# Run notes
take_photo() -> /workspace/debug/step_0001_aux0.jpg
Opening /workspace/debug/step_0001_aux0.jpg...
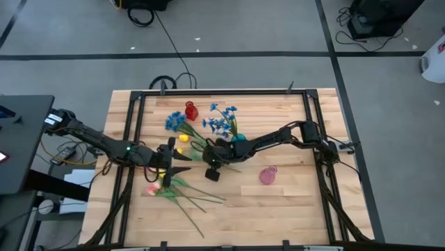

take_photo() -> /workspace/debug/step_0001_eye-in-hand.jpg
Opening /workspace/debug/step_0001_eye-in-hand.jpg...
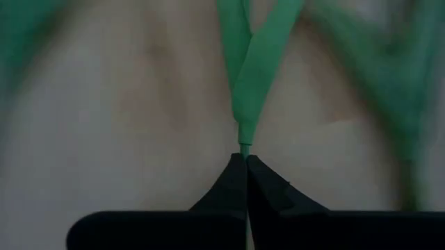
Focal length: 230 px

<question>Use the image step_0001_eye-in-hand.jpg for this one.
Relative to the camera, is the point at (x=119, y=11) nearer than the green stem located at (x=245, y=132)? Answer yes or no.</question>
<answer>no</answer>
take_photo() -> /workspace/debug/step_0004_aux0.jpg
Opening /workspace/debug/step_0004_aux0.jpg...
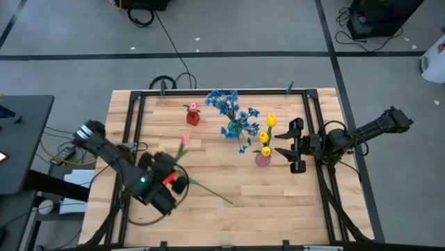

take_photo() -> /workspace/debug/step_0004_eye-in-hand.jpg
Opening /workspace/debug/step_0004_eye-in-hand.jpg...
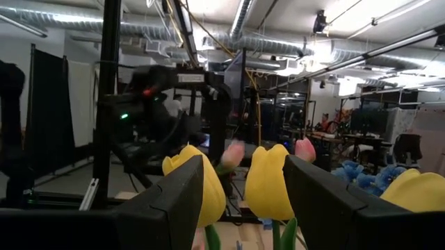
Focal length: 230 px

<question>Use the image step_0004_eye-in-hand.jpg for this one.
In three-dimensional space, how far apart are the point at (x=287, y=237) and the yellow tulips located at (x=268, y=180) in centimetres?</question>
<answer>approximately 5.0cm</answer>
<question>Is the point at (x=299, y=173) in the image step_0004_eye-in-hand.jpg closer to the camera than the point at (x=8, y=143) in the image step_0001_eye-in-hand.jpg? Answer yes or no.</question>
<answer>yes</answer>
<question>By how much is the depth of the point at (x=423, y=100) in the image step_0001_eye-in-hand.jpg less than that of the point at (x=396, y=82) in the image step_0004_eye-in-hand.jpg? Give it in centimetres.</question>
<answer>483.3cm</answer>
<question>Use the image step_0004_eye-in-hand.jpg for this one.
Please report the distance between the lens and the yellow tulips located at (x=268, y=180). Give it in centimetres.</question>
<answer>approximately 13.5cm</answer>
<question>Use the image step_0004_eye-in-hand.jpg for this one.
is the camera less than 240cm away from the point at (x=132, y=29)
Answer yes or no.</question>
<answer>no</answer>
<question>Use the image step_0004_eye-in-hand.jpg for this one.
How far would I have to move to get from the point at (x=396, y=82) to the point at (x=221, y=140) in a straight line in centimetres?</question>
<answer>approximately 581.4cm</answer>
